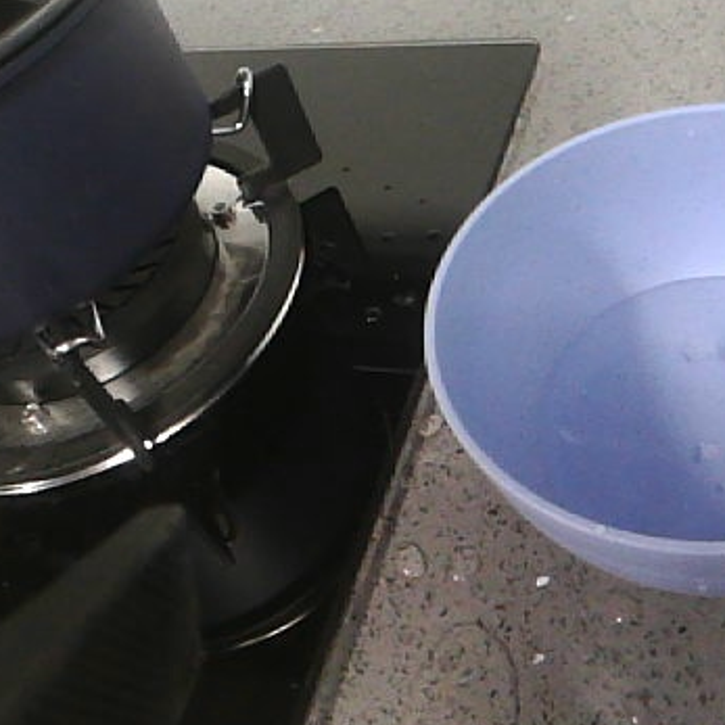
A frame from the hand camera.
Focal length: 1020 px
How far left or right of the fingertips is the pot located at (15, 124)? Report lengths in cm. Return JSON. Positive means right.
=> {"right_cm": -12.5}
What is the up/down distance the TCP must travel in the tool frame to align with the pot located at (15, 124)? Report lengths in cm. Return JSON. Count down as positive.
=> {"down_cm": -1.7}
Along the gripper's axis, how far is the pot located at (15, 124) ahead of the jaws? Report lengths in cm. Return JSON.
=> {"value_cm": 17.4}
